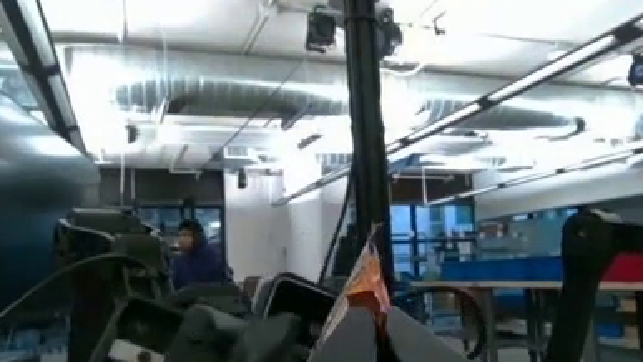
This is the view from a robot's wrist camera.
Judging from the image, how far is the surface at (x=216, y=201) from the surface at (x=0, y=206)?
4.46 metres.
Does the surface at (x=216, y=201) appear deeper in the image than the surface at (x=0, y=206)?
Yes.
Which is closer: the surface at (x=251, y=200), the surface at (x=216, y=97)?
The surface at (x=216, y=97).
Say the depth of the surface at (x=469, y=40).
4.33 metres.
